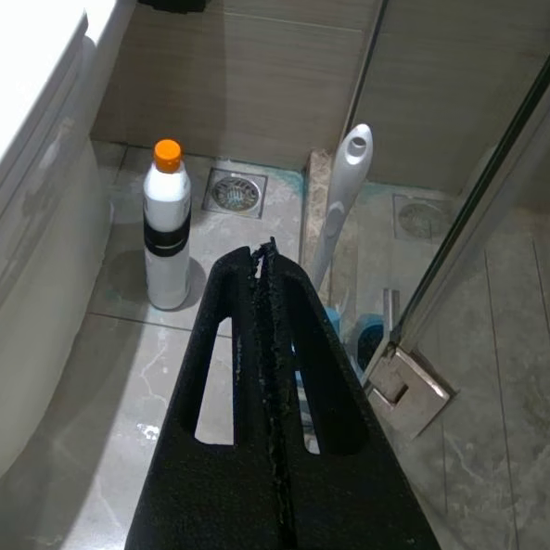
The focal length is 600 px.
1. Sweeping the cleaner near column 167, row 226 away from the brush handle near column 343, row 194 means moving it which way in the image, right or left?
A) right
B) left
B) left
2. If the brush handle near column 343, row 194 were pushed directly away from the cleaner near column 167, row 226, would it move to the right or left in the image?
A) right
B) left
A) right
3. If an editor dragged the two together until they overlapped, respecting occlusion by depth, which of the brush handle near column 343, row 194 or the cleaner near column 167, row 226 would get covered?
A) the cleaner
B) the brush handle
A) the cleaner
